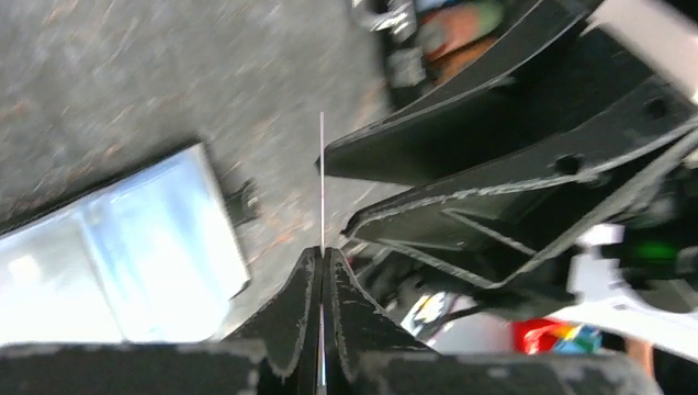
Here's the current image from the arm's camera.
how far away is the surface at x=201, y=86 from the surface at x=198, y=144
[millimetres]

35 millimetres.

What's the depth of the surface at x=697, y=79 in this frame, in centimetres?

17.8 centimetres.

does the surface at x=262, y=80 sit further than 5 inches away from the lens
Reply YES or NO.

YES.

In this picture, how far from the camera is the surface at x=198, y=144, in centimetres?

27.5 centimetres.

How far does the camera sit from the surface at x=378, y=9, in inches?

16.0 inches.

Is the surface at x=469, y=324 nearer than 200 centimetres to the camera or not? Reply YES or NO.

YES.

